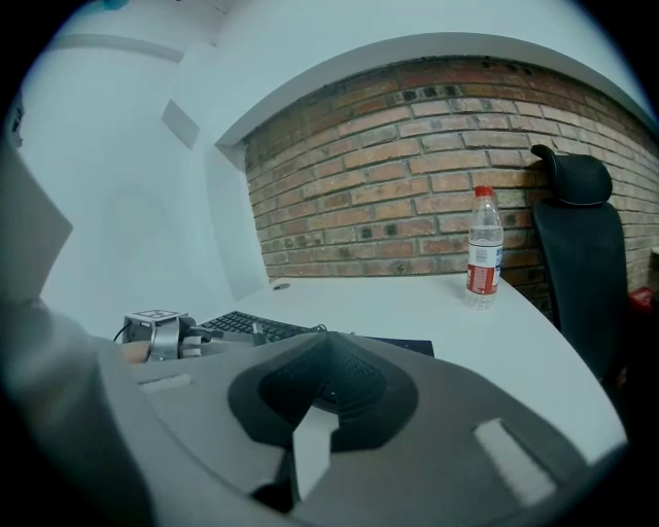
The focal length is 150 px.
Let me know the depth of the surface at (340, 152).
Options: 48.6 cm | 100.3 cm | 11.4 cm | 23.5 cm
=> 48.6 cm
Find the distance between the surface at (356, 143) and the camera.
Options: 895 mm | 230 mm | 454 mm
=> 454 mm
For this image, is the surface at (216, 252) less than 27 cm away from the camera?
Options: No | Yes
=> No
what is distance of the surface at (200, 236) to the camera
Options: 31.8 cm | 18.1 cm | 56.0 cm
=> 56.0 cm
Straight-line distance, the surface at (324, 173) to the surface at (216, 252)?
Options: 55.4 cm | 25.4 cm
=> 55.4 cm
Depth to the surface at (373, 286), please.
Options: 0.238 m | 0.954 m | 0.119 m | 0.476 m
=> 0.476 m
